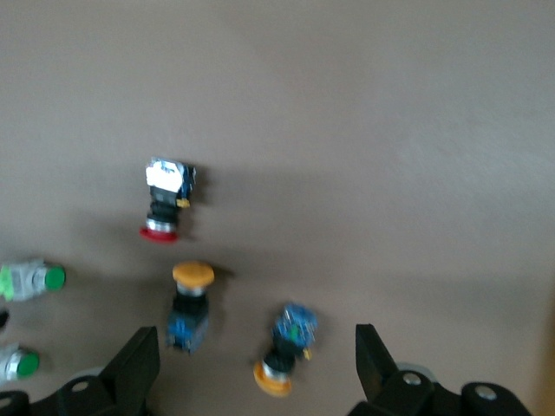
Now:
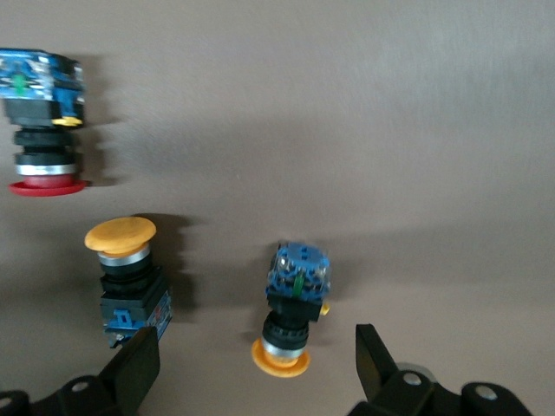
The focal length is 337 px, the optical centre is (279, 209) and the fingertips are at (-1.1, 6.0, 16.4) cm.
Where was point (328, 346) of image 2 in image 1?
[304, 382]
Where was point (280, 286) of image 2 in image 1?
[282, 330]
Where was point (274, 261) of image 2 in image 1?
[282, 314]
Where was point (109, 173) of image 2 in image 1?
[193, 234]
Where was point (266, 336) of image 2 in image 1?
[266, 363]
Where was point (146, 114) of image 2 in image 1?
[226, 203]
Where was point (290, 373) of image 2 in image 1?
[277, 394]
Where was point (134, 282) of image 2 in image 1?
[193, 306]
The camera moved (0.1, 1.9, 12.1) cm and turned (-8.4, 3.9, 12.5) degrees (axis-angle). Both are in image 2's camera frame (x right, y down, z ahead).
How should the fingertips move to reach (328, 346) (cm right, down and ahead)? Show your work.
In image 1: (304, 382)
Lens distortion: small
With the camera's turn undone = (304, 382) rotated by (8.4, -3.9, -12.5) degrees = (310, 317)
Disparity in y = 317 - 346 = -29 px
Pixels from centre = 317 - 209 = 108 px
Depth = (focal length * move down - pixels from centre * move ahead) / disparity = (337 * 1.9 - 108 * 12.1) / (-29) = (640.3 - 1306.8) / (-29) = -666.5 / (-29) = 23.0 cm
Right of the camera = (x - centre x) * depth / focal length = (328 - 279) * 23.0 / 337 = 3.3 cm
Down from the camera = (y - centre y) * depth / focal length = (346 - 209) * 23.0 / 337 = 9.4 cm
Offset = (right, down, depth) - fingertips = (3.3, 9.4, 23.0) - (-1.1, 6.0, 16.4) = (4.4, 3.4, 6.6) cm
Would the fingertips close on that exact spot? no
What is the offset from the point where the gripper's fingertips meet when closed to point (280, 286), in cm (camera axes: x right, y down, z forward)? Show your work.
In image 1: (282, 330)
Lens distortion: small, but the parallax is too slight for a reliable depth
Estimated depth ~ 19.5 cm
Right of the camera = (x - centre x) * depth / focal length = (280 - 279) * 19.5 / 337 = 0.1 cm
Down from the camera = (y - centre y) * depth / focal length = (286 - 209) * 19.5 / 337 = 4.5 cm
Offset = (right, down, depth) - fingertips = (0.1, 4.5, 19.5) - (-1.1, 6.0, 16.4) = (1.2, -1.5, 3.1) cm
Would the fingertips close on that exact spot? no
